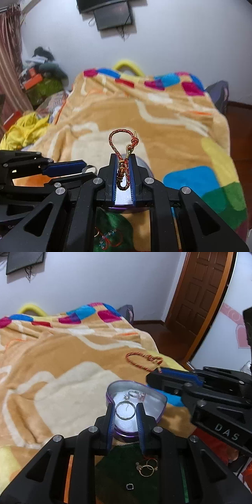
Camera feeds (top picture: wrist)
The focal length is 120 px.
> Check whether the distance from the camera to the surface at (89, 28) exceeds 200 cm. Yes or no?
no
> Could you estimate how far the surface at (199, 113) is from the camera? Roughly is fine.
Maybe 36 cm.
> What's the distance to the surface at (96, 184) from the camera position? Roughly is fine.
Approximately 7 cm.
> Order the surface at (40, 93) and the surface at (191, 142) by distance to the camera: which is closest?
It looks like the surface at (191, 142) is nearer.
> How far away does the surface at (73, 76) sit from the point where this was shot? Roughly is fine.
Approximately 151 cm.
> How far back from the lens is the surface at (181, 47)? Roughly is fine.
96 cm or so.
